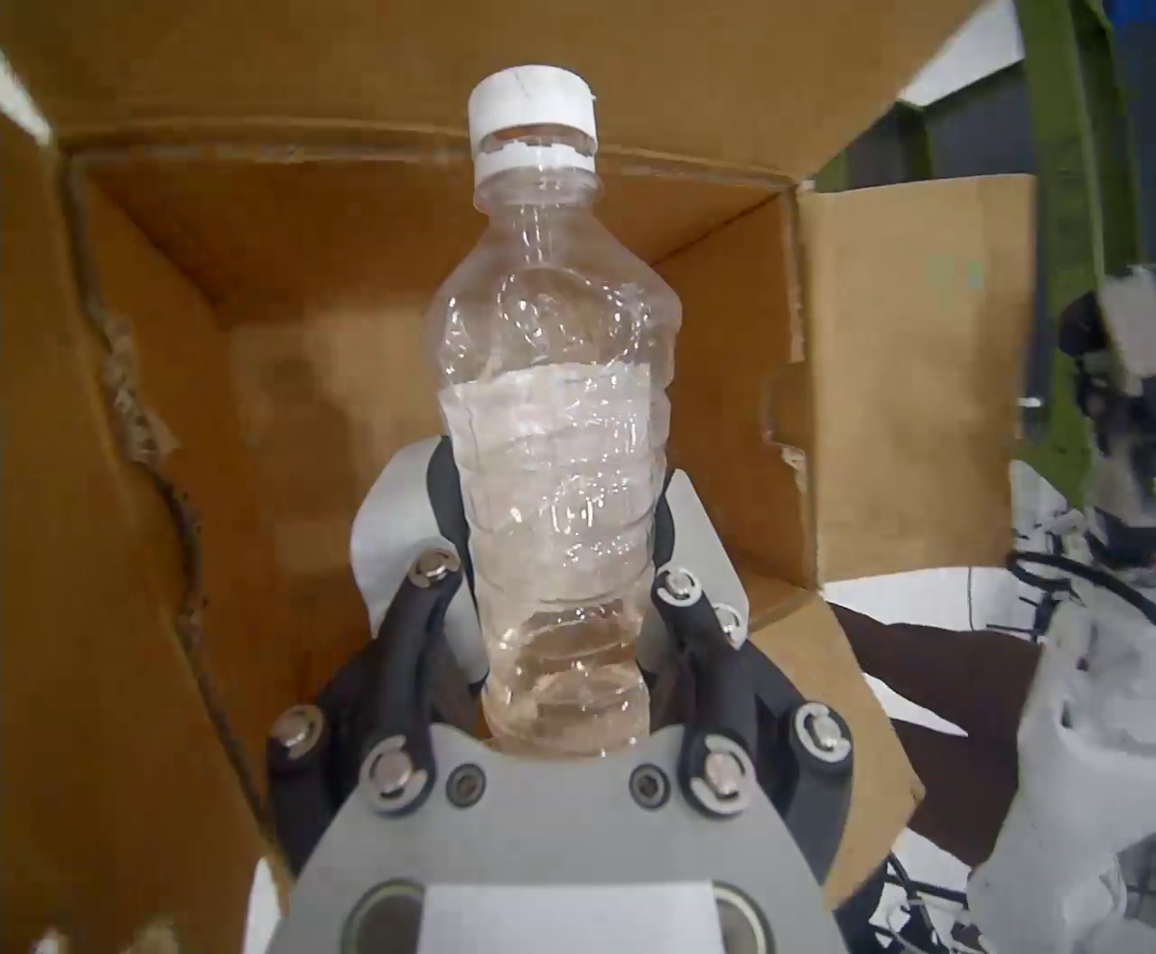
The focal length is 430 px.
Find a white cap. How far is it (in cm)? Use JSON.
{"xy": [516, 98], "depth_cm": 9.2}
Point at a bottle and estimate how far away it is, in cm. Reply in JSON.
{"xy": [552, 329], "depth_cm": 9.8}
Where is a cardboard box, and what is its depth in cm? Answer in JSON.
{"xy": [235, 233], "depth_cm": 17.3}
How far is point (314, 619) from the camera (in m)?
0.28
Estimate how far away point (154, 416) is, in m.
0.13
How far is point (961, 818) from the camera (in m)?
0.57
